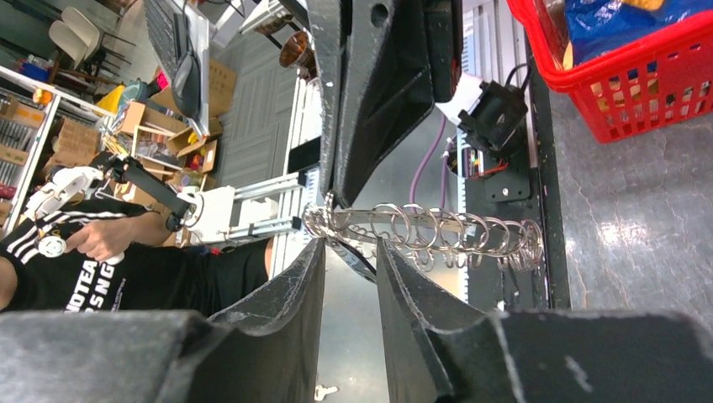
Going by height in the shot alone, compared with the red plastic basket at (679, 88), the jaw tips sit lower.
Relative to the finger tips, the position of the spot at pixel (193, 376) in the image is lower.
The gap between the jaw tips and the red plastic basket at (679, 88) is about 44.4 cm.
